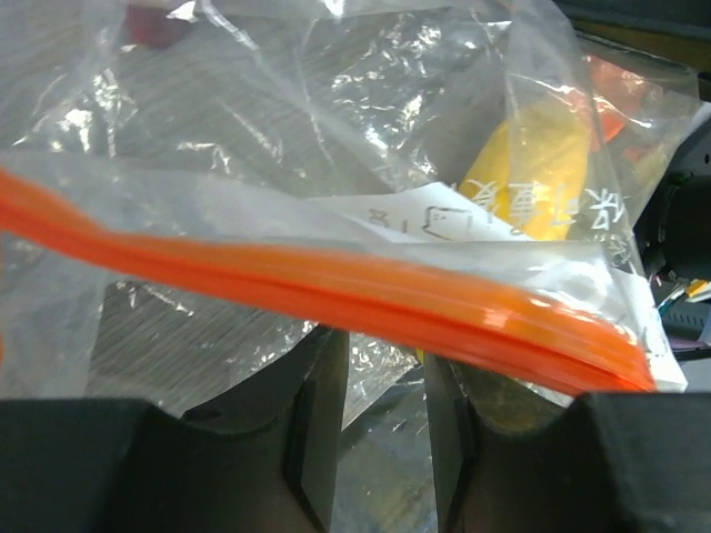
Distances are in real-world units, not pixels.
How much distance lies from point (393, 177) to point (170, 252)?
110 millimetres

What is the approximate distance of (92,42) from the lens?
144mm

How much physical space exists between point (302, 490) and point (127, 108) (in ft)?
0.417

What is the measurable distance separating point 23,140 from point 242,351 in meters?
0.090

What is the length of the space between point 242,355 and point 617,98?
152 millimetres

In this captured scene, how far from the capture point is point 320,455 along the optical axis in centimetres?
9.3

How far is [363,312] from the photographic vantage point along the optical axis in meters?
0.097

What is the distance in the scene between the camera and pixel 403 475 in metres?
0.214

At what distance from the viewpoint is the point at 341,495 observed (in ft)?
0.659

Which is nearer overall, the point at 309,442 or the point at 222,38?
the point at 309,442

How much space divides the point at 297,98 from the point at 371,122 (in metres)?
0.031

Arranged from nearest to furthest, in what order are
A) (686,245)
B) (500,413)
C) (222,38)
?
(500,413) < (222,38) < (686,245)

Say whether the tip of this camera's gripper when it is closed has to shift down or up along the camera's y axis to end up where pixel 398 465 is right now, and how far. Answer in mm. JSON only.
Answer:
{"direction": "down", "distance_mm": 70}

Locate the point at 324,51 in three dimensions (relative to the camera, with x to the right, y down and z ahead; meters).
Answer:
(-0.011, -0.079, 0.177)

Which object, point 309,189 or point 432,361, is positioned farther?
point 309,189

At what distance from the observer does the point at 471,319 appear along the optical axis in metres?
0.097

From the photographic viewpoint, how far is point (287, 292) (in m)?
0.097

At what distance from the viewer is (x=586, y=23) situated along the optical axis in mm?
129

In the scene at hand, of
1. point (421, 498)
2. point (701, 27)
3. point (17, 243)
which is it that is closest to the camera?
point (701, 27)

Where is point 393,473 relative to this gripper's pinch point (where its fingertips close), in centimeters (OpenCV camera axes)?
(0.9, 7.4, 6.3)

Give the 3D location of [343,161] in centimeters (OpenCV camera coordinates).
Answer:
(-0.4, -4.0, 18.3)

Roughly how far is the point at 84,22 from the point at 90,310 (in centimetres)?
8.4

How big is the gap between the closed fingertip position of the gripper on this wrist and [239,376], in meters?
0.059

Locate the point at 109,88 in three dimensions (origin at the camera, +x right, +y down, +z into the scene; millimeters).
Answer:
(-73, -53, 147)

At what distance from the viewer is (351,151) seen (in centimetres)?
18.4

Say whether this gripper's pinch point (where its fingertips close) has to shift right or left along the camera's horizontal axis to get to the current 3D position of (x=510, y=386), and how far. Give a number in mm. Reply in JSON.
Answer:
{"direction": "right", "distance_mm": 21}
